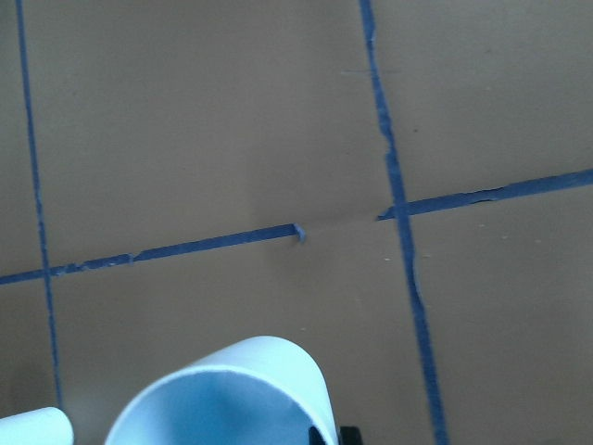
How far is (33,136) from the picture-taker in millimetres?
488

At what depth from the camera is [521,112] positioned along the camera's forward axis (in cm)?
29.6

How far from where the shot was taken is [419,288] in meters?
0.320

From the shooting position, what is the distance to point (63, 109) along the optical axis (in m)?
0.470

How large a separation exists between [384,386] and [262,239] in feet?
0.501

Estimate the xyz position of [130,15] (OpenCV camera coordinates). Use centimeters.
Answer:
(-17.0, -20.9, 43.5)

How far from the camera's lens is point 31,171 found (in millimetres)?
488

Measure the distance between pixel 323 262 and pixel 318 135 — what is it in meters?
0.105

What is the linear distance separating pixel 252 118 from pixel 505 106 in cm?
20.1

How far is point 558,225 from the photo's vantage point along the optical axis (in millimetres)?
286

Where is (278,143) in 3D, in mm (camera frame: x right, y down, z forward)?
(-16, -67, 368)

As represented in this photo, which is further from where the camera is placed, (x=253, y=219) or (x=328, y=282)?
(x=253, y=219)

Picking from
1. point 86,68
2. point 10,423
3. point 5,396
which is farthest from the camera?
point 5,396

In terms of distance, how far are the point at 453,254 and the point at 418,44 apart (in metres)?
0.159

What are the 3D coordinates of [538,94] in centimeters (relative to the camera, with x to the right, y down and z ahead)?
(16.5, -8.7, 29.3)

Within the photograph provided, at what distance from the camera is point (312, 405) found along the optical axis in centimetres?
16.6

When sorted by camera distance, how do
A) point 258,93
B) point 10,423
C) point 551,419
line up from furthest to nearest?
point 10,423, point 258,93, point 551,419

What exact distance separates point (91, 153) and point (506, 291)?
0.413 m

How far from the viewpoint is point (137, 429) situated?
171mm

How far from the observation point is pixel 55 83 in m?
0.476

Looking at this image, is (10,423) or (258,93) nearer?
(258,93)

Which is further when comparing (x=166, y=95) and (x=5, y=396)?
(x=5, y=396)
